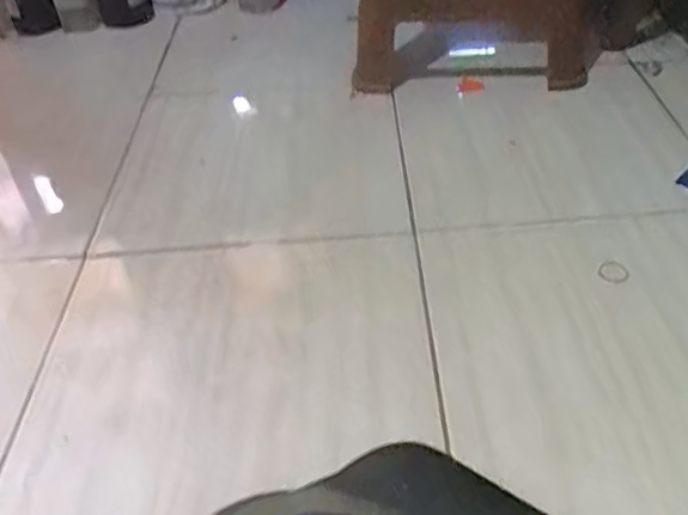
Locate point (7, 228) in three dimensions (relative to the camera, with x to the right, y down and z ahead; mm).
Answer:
(-703, -61, 1513)

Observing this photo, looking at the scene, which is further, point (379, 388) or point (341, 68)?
point (341, 68)

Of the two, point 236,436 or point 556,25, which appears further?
point 556,25

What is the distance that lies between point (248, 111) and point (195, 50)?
24.7 centimetres

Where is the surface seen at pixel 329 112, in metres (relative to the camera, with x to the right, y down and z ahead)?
(-0.023, -0.233, 1.134)

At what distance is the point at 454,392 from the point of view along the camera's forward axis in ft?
2.450

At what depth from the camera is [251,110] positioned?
3.582 ft

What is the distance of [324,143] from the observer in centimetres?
117.6

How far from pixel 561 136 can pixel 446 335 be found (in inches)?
17.26

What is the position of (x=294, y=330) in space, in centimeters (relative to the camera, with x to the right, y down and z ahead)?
(-5.2, 7.7, 75.6)

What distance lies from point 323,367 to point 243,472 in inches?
5.43

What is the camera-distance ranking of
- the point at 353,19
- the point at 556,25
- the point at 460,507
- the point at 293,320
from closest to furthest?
1. the point at 460,507
2. the point at 293,320
3. the point at 353,19
4. the point at 556,25

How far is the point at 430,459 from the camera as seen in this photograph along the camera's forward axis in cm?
57.0

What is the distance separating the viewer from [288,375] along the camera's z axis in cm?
76.1

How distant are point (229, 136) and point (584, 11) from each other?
608 millimetres

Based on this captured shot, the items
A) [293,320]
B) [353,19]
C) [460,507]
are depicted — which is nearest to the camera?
[460,507]

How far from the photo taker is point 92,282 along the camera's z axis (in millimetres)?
891

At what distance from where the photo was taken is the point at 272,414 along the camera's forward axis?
76.3 cm

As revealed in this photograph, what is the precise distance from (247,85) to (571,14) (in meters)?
0.535

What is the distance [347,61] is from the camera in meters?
1.065

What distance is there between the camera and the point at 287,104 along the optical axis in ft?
3.584

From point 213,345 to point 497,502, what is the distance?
34.6 cm

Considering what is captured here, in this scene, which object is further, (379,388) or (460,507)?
(379,388)
